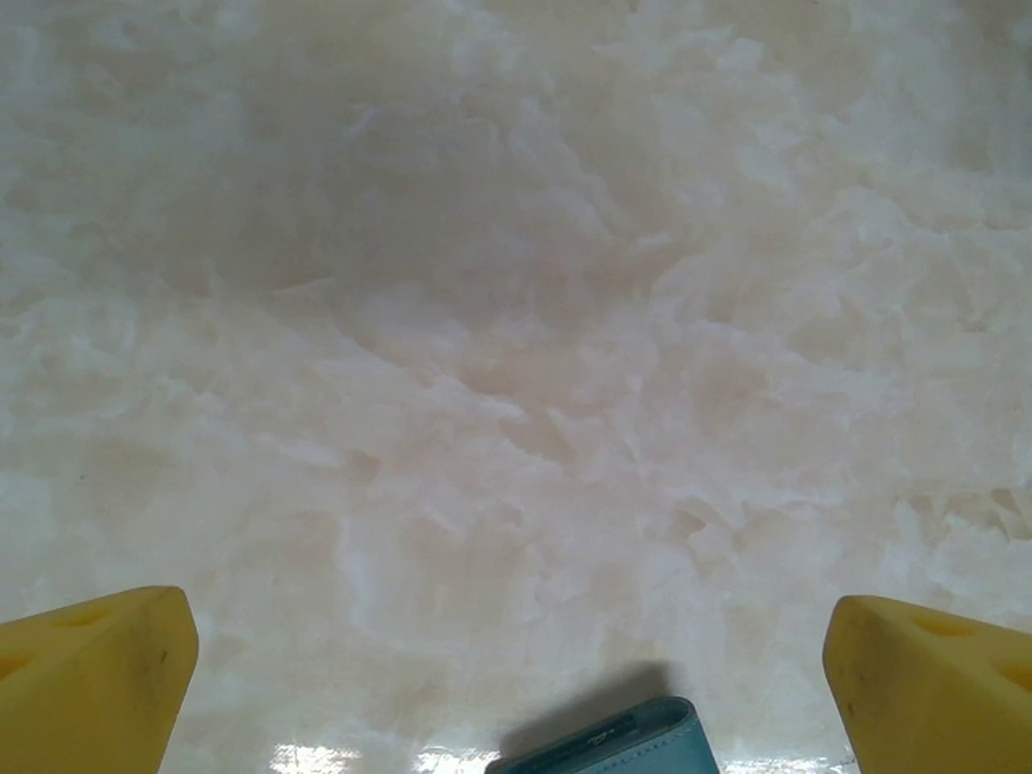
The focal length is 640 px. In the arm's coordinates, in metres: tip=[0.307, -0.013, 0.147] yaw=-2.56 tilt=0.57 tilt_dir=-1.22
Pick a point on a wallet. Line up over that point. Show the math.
Wallet: at (657, 737)
Going straight down, the gripper lands at: (454, 524)
Error right in the picture ≈ 0.067 m
Error up in the picture ≈ -0.068 m
Picture right, in the arm's axes = (cos(yaw), sin(yaw)) = (cos(-2.56), sin(-2.56)) = (-0.836, -0.549)
Picture up, in the arm's axes = (-sin(yaw), cos(yaw)) = (0.549, -0.836)
Move = error right × picture right + error up × picture up = 0.067 × (-0.836, -0.549) + (-0.068) × (0.549, -0.836) = (-0.093, 0.020) m
Target = tip + move = (0.307, -0.013) + (-0.093, 0.020) = (0.214, 0.007) m
Length of the move = √((-0.093)² + 0.020²) = 0.095 m
Lined up already (within 0.02 m)? 0.095 ≥ 0.02, so no
